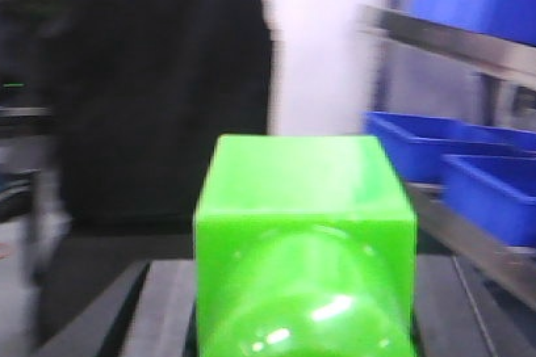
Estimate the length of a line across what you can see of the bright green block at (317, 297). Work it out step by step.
Real span ≈ 2.9 cm
Opposite edges: (196, 297), (413, 297)
Span in the image = 413 - 196 = 217 px
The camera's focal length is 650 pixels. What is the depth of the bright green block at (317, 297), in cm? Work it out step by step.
Depth = focal length · real span / span in the image = 650 · 2.9 / 217 = 8.7 cm
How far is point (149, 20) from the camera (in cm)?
142.2
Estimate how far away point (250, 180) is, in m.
0.097
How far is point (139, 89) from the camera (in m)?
1.336
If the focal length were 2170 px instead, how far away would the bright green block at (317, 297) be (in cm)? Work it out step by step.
Depth = focal length · real span / span in the image = 2170 · 2.9 / 217 = 29.0 cm
